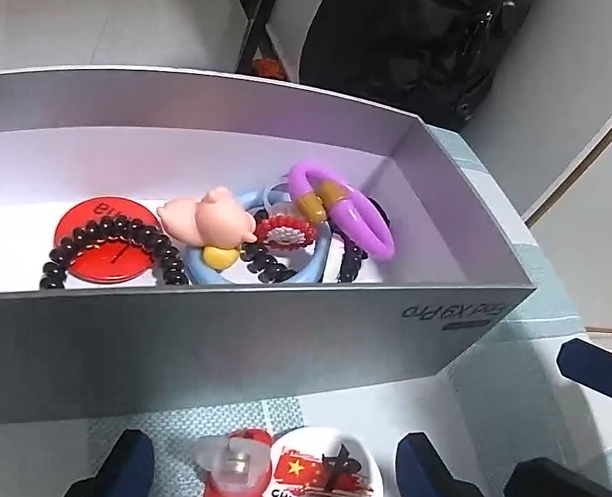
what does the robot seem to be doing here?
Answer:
It looks like it's sorting small trinkets and accessories into or out of an open box.
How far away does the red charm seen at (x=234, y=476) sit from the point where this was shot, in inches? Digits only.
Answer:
4.0
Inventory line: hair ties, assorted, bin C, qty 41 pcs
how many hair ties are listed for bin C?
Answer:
41 pcs
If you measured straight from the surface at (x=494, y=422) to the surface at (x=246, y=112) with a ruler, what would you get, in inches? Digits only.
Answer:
6.4
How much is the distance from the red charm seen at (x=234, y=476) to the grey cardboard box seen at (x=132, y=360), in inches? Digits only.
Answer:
1.7
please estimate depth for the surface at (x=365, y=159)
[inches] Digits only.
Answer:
7.8
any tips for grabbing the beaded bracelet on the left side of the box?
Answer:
Pinch it gently by one section of beads and lift slowly so the strand doesn't snag or get overstretched.
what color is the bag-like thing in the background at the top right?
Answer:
It's black.
